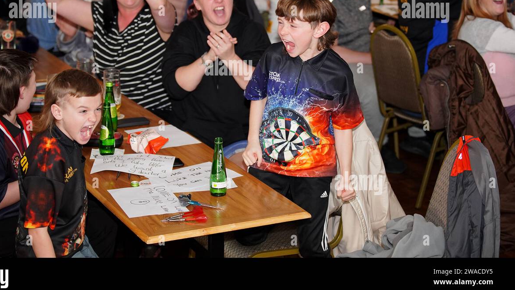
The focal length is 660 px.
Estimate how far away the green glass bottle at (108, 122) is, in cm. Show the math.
Edges: (111, 81), (104, 155)
True size ~ 32.2 cm
Size in the image = sqrt((111 - 104)**2 + (155 - 81)**2) = 74 px
Depth = focal length * true size / size in the image = 660 * 32.2 / 74 = 287.2 cm
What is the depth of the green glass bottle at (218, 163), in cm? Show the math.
Edges: (218, 137), (218, 196)
True size ~ 22.1 cm
Size in the image = 196 - 137 = 59 px
Depth = focal length * true size / size in the image = 660 * 22.1 / 59 = 247.2 cm
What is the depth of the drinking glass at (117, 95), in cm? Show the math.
Edges: (112, 68), (117, 119)
True size ~ 26.3 cm
Size in the image = sqrt((117 - 112)**2 + (119 - 68)**2) = 51 px
Depth = focal length * true size / size in the image = 660 * 26.3 / 51 = 340.4 cm
